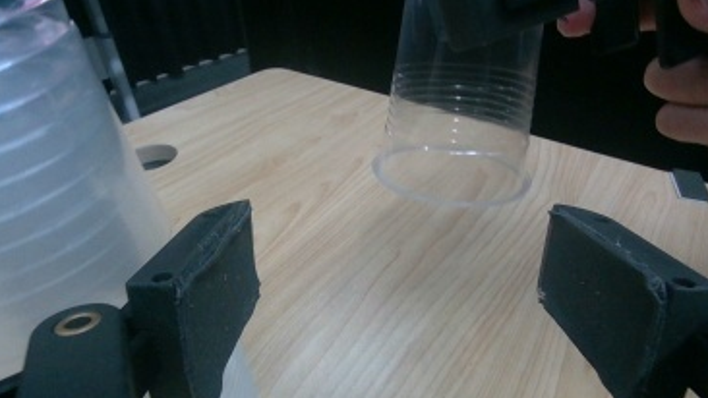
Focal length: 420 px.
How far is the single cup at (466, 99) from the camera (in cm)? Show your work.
Real span ≈ 5.6 cm
Edge pixels: (390, 85), (531, 112)
Span in pixels = √((531 - 390)² + (112 - 85)²) = 144 px
Depth = focal length · real span / span in pixels = 420 · 5.6 / 144 = 16.3 cm
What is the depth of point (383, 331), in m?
0.239
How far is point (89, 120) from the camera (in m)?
0.078
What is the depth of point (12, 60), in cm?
6.5
